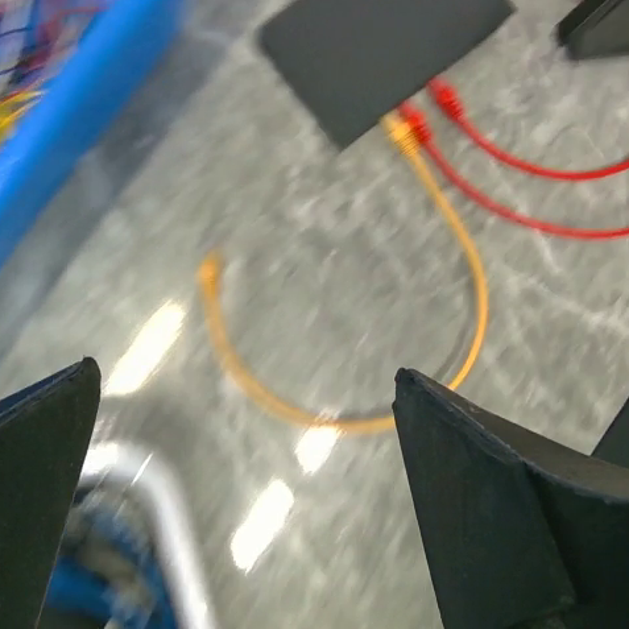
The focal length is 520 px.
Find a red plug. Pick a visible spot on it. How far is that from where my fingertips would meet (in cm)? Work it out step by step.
Where the fingertips would meet: at (245, 377), depth: about 14.9 cm
Red plug: at (445, 94), depth: about 37.1 cm
Ahead = object depth - fingertip depth = 37.1 - 14.9 = 22.2 cm
Right of the fingertips: about 13.5 cm
Down from the fingertips: about -17.8 cm
Total distance = sqrt(ahead^2 + right^2 + down^2) = sqrt(22.2^2 + 13.5^2 + (-17.8)^2) = 31.5 cm
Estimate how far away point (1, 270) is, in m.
0.364
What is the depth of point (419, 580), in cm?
38.7
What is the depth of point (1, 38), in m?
0.331
